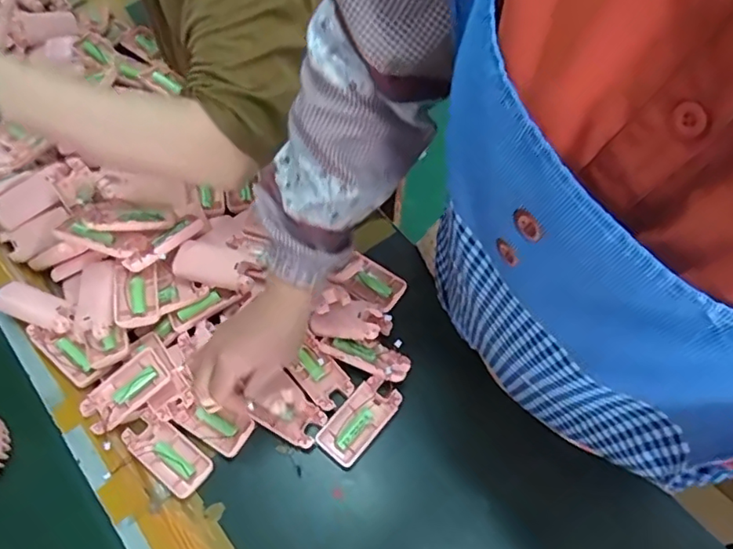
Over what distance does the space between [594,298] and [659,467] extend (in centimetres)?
12.3

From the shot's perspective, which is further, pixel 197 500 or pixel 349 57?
pixel 197 500

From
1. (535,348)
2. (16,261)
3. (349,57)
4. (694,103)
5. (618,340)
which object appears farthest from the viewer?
(16,261)

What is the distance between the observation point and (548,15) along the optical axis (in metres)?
0.221

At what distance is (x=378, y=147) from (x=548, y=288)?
0.640 ft

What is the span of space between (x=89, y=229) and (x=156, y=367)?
0.558 ft

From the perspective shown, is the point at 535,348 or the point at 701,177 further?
the point at 535,348

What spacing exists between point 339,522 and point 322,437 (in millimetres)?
87

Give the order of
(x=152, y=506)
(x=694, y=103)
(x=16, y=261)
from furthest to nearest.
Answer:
(x=16, y=261), (x=152, y=506), (x=694, y=103)

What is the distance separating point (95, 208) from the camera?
60.3 centimetres

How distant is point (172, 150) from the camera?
0.514 metres

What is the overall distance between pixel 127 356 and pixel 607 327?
1.603ft

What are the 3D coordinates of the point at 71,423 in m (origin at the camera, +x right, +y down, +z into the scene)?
(-0.307, 0.155, 0.563)

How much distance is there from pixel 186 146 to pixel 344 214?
0.574 ft

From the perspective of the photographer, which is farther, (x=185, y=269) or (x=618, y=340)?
(x=185, y=269)

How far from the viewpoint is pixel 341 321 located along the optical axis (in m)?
0.598

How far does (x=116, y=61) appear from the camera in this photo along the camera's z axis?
76.6 centimetres

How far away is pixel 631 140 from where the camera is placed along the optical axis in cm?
22.6

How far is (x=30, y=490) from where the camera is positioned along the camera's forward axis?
54.7cm

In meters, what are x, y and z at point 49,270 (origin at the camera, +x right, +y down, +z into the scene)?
(-0.382, -0.004, 0.661)

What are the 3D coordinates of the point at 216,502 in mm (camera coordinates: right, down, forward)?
(-149, 227, 542)

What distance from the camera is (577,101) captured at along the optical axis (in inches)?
9.07

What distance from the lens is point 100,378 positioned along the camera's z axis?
58.4 centimetres
